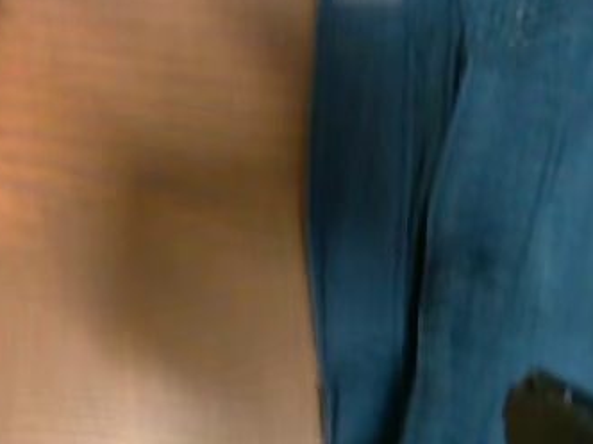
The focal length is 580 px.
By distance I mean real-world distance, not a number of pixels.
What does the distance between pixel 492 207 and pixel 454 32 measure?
75 millimetres

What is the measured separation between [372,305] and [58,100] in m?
0.15

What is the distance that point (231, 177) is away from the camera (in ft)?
0.73

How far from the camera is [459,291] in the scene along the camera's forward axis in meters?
0.22

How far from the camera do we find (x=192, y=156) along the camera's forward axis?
0.22 metres

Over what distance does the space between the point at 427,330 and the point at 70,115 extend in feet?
0.52

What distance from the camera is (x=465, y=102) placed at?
23.9 centimetres

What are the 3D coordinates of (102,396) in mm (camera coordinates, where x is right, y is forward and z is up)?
(-69, 201, -62)

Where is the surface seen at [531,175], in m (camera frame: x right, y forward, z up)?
(0.090, 0.235, 0.018)

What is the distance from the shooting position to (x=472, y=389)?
21.5 centimetres

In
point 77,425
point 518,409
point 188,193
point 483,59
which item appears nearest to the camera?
point 518,409

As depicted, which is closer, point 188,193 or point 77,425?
point 77,425

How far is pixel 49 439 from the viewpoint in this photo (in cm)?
19.6

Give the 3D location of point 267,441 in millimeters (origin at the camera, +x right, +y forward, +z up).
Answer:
(-11, 204, -76)

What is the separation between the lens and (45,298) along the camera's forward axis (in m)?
0.21

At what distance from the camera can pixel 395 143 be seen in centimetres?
23.3

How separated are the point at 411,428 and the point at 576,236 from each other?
0.316 feet

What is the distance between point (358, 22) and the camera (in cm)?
24.2

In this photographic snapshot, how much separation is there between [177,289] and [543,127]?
158 mm

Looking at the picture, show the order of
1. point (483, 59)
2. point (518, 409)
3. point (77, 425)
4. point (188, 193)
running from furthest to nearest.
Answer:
1. point (483, 59)
2. point (188, 193)
3. point (77, 425)
4. point (518, 409)

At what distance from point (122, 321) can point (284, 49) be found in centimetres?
12.6

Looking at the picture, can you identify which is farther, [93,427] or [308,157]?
[308,157]

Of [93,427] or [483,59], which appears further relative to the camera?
[483,59]
